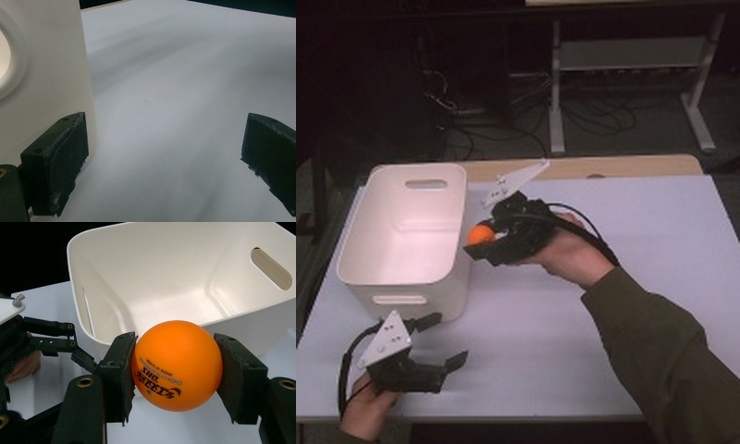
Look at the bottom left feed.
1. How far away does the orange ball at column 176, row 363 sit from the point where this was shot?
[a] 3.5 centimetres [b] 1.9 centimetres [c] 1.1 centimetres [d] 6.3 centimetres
[d]
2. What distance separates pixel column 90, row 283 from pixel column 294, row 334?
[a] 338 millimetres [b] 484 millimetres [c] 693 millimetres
[a]
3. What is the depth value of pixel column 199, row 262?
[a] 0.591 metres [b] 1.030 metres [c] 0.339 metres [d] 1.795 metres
[c]
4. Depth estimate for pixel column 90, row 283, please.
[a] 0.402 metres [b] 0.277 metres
[b]
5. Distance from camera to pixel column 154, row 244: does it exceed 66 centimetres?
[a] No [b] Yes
[a]
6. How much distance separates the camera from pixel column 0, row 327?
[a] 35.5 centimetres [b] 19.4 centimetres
[b]
